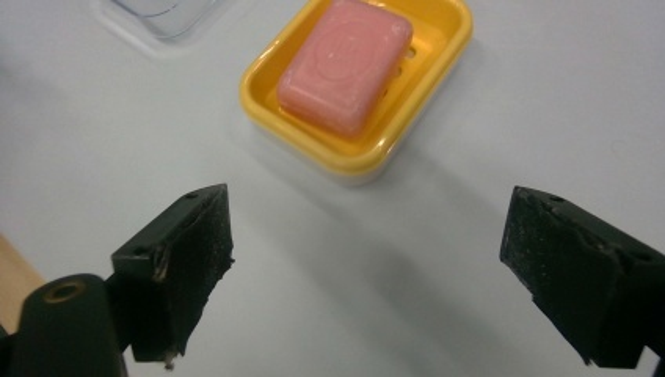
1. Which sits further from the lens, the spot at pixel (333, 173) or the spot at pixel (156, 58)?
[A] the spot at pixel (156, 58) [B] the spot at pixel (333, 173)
A
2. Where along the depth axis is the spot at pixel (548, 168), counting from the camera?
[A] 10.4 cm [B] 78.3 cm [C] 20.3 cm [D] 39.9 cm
C
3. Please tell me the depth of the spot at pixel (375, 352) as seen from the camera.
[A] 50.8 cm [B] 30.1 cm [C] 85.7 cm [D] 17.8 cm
D
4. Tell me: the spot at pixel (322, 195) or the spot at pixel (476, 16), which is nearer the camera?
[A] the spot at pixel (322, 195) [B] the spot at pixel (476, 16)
A
